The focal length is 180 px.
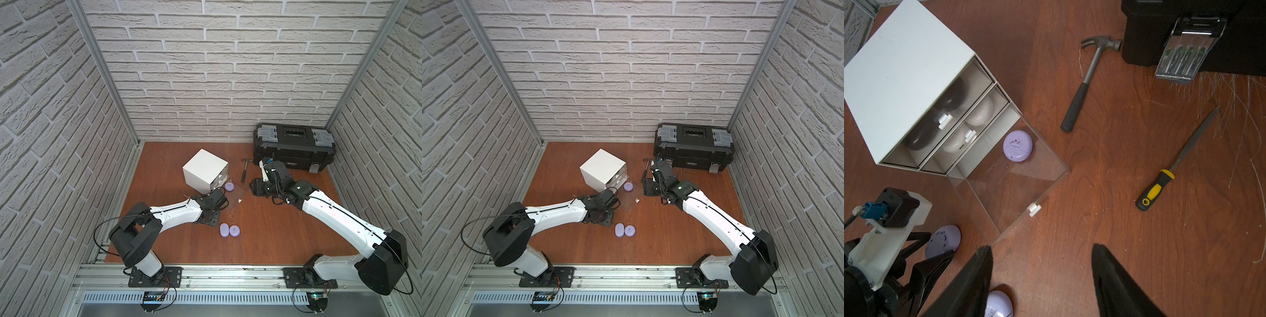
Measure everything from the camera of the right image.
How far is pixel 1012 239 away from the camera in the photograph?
10.91 inches

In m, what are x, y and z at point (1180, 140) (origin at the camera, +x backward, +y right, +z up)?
(-0.265, 0.177, 0.024)

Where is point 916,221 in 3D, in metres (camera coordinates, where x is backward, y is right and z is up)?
(-0.209, -0.172, -0.073)

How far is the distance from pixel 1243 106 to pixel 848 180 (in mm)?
723

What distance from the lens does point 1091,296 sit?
0.801ft

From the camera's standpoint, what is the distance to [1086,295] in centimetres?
24.5

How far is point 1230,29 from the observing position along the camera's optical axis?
202 millimetres

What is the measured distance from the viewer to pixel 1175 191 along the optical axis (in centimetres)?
25.3

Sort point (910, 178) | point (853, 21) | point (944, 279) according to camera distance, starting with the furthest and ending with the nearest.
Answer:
point (853, 21)
point (910, 178)
point (944, 279)

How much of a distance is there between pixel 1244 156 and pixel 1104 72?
0.715 feet

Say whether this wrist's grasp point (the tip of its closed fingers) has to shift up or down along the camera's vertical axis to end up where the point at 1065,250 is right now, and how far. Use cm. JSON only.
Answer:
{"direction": "down", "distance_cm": 7.5}

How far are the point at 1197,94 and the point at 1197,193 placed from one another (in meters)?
0.134

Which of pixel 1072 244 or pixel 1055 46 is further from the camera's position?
pixel 1055 46

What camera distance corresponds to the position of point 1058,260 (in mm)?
260

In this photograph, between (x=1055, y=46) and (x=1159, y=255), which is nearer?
(x=1159, y=255)

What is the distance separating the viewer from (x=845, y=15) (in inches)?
18.75

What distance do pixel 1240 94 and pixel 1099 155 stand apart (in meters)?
0.204

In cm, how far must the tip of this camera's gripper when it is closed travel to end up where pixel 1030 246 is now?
19.3

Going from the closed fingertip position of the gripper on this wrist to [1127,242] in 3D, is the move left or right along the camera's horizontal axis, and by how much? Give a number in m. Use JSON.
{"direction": "right", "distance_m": 0.103}

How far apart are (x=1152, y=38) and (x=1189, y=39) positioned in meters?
0.042

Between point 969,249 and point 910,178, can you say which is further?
point 910,178

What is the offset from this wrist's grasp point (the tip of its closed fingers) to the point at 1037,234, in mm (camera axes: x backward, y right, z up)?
(-176, -22, -59)

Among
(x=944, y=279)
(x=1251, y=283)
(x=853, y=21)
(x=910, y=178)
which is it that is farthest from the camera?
(x=853, y=21)

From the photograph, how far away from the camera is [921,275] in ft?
0.726

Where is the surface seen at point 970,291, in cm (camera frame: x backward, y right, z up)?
(-7.4, -3.6, -5.2)

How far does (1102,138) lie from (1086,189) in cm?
7.9

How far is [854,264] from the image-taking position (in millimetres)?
174
